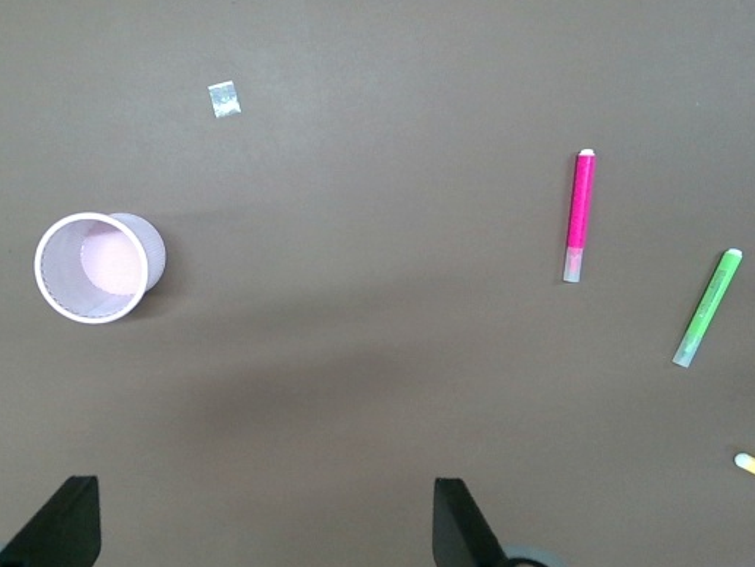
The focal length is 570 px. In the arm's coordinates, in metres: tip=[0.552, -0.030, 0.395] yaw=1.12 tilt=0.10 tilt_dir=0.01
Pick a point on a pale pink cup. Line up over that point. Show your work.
Pale pink cup: pixel (94, 269)
Going straight down, the gripper lands at: (274, 267)
Offset right in the image ≈ -0.173 m
Offset up in the image ≈ 0.003 m
Image right, in the arm's axes = (cos(yaw), sin(yaw)) = (cos(1.12), sin(1.12)) = (0.436, 0.900)
Image up, in the arm's axes = (-sin(yaw), cos(yaw)) = (-0.900, 0.436)
Move = offset right × image right + offset up × image up = -0.173 × (0.436, 0.900) + 0.003 × (-0.900, 0.436) = (-0.078, -0.154) m
New position = tip + move = (0.552, -0.030) + (-0.078, -0.154) = (0.474, -0.184) m
Distance to move = √((-0.078)² + (-0.154)²) = 0.173 m
Lined up to begin with (within 0.02 m)? 0.173 ≥ 0.02, so no
